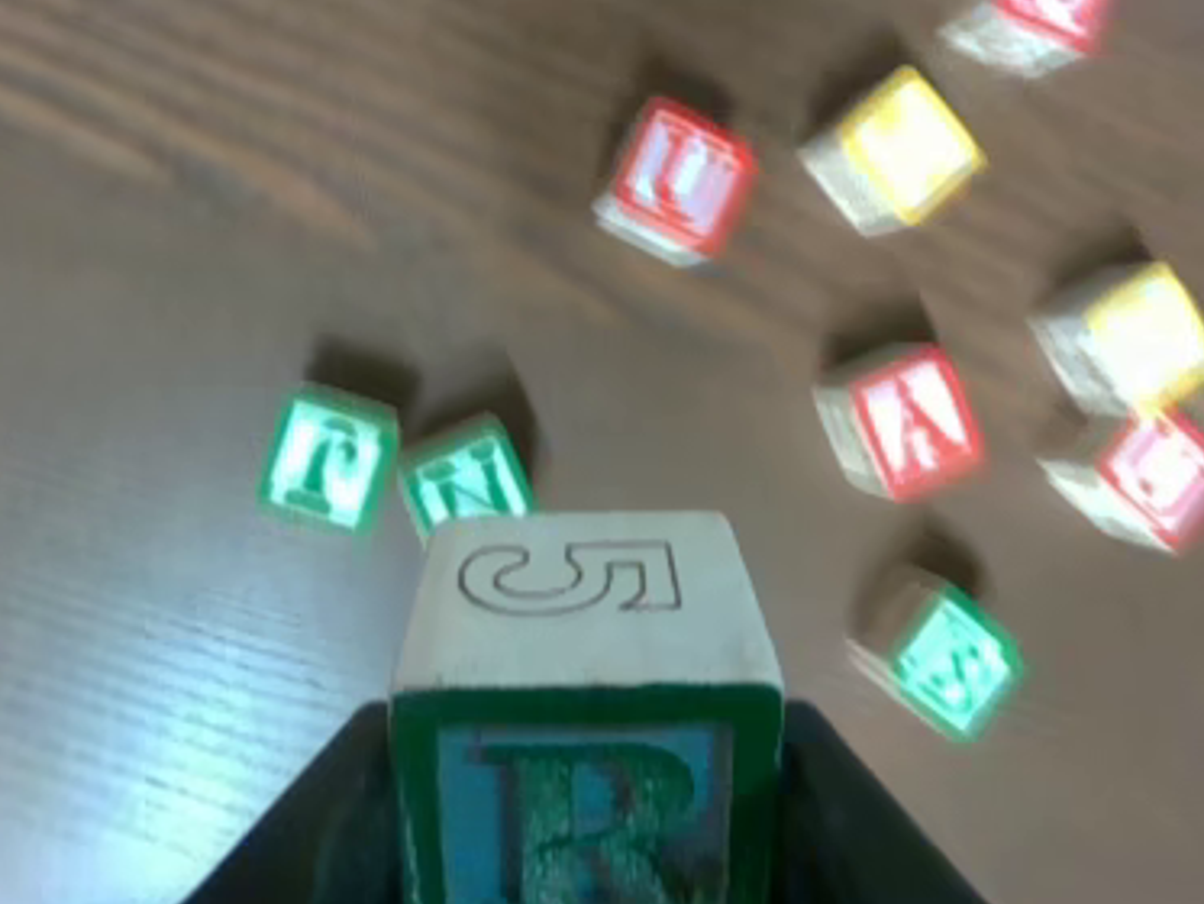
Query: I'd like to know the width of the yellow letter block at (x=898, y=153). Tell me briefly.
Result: It measures about 3.7 cm.
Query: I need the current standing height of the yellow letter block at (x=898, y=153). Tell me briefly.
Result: Its top is 3.1 cm up.
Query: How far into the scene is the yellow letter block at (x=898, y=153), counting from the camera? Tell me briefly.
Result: It's about 28.3 cm away.
